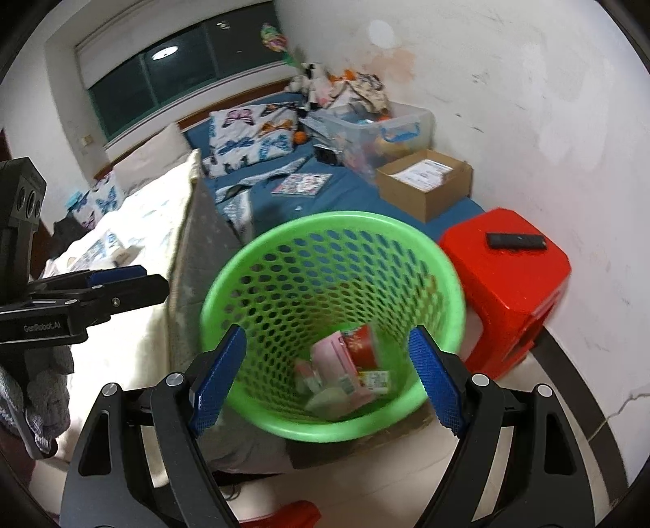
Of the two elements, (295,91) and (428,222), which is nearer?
(428,222)

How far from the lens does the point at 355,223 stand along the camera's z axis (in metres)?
0.321

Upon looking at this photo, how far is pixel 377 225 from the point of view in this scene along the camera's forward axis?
0.306 m

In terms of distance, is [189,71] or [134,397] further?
[189,71]

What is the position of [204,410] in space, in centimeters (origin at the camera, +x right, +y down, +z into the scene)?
(-4.1, 5.0, 6.6)

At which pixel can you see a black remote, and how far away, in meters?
(516, 241), 0.429 meters

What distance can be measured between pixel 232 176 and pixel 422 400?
1452mm

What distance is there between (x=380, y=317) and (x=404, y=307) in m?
0.077

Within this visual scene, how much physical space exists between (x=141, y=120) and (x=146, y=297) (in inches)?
104.61

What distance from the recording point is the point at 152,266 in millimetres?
283

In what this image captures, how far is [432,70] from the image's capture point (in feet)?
2.001

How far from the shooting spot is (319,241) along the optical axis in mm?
346

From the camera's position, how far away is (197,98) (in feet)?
5.626

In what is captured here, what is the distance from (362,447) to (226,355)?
0.349m

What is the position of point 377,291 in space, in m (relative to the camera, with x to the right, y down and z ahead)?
(0.077, 0.045, 0.380)

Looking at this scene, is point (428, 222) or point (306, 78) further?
point (306, 78)

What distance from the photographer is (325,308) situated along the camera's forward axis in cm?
42.8

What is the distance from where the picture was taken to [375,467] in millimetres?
557
